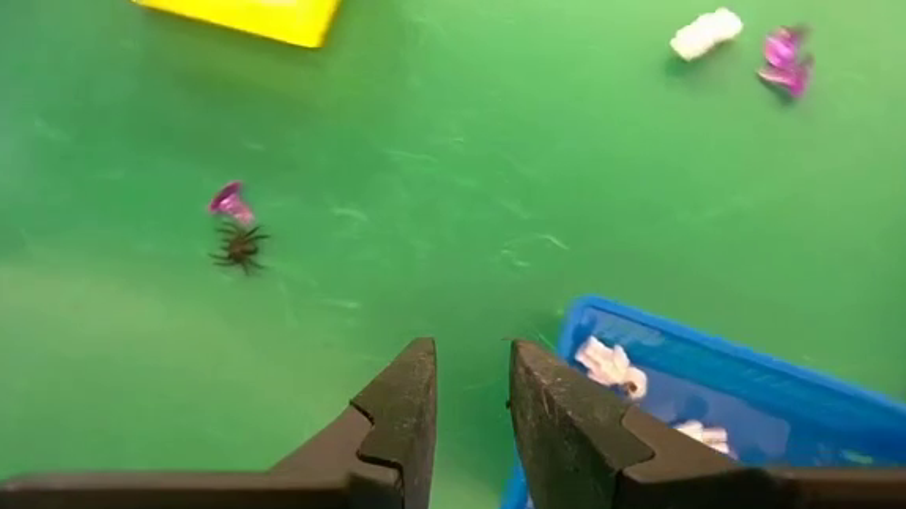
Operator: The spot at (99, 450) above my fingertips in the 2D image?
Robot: No.
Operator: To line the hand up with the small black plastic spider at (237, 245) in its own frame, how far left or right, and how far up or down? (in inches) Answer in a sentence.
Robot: The alignment correction needed for the small black plastic spider at (237, 245) in the gripper frame is 4.8 in to the left and 1.0 in down.
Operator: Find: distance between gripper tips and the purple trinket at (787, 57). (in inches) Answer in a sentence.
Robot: Distance from the claw tips to the purple trinket at (787, 57) is estimated at 10.7 in.
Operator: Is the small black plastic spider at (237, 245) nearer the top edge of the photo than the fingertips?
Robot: Yes.
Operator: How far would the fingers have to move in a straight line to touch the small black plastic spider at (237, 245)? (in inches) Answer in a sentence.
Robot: Measured from the fingertips, the small black plastic spider at (237, 245) is 8.5 in away.
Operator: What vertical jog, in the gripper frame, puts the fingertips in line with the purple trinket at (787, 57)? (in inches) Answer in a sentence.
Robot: For the arm to point straight at the purple trinket at (787, 57), its up/down shift in the gripper's frame is 2.8 in up.
